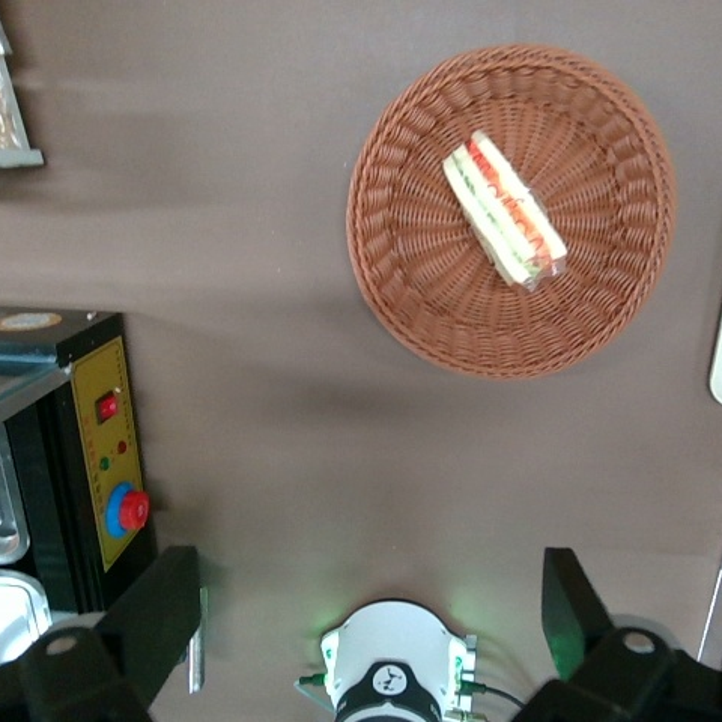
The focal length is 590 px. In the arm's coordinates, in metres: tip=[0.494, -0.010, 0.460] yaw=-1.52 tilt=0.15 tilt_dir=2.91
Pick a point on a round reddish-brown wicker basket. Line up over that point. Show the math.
Round reddish-brown wicker basket: pixel (402, 288)
Where the gripper would land: (422, 283)
Gap right in the picture ≈ -0.020 m
Gap up in the picture ≈ -0.003 m
Picture right, in the arm's axes = (cos(yaw), sin(yaw)) = (cos(-1.52), sin(-1.52)) = (0.051, -0.999)
Picture up, in the arm's axes = (-sin(yaw), cos(yaw)) = (0.999, 0.051)
Move = gap right × picture right + gap up × picture up = -0.020 × (0.051, -0.999) + (-0.003) × (0.999, 0.051) = (-0.004, 0.020) m
Target = tip + move = (0.494, -0.010) + (-0.004, 0.020) = (0.490, 0.010) m
Distance to move = √((-0.004)² + 0.020²) = 0.02040 m
Lined up to begin with (within 0.02 m)? 0.02040 ≥ 0.02, so no
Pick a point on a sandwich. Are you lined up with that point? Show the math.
Sandwich: pixel (504, 211)
Where the gripper would land: (422, 283)
Gap right in the picture ≈ 0.071 m
Gap up in the picture ≈ 0.074 m
Picture right, in the arm's axes = (cos(yaw), sin(yaw)) = (cos(-1.52), sin(-1.52)) = (0.051, -0.999)
Picture up, in the arm's axes = (-sin(yaw), cos(yaw)) = (0.999, 0.051)
Move = gap right × picture right + gap up × picture up = 0.071 × (0.051, -0.999) + 0.074 × (0.999, 0.051) = (0.078, -0.067) m
Target = tip + move = (0.494, -0.010) + (0.078, -0.067) = (0.572, -0.077) m
Distance to move = √(0.078² + (-0.067)²) = 0.103 m
Lined up (within 0.02 m)? 0.103 ≥ 0.02, so no
